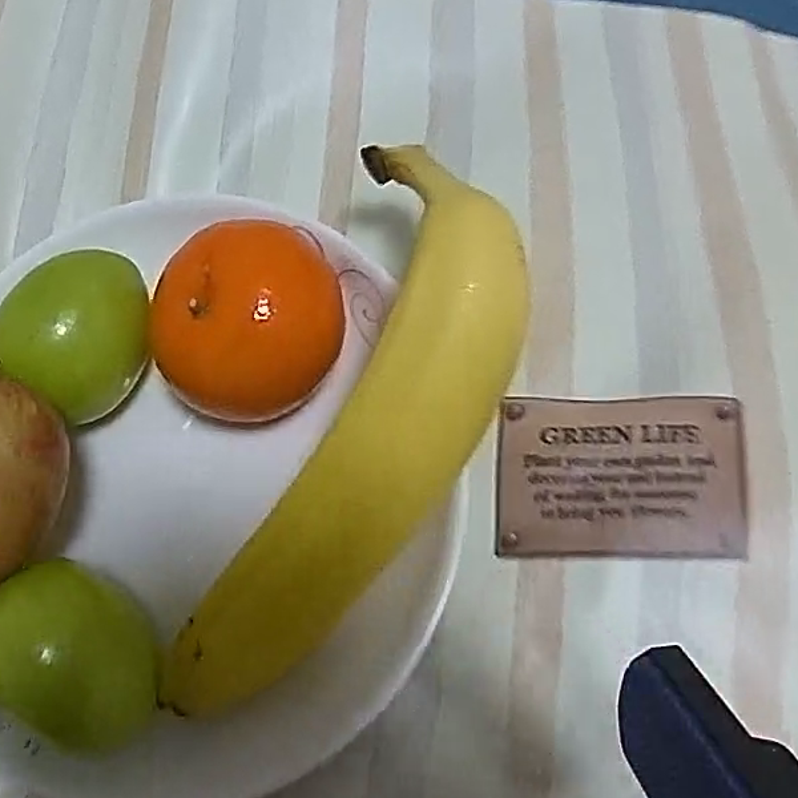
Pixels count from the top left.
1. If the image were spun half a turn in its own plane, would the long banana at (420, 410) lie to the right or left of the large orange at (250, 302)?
left
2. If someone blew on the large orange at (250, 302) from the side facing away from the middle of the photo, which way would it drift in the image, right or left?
right
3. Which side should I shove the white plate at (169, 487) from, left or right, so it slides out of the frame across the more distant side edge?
left
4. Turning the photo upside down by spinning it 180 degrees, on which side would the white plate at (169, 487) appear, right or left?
right
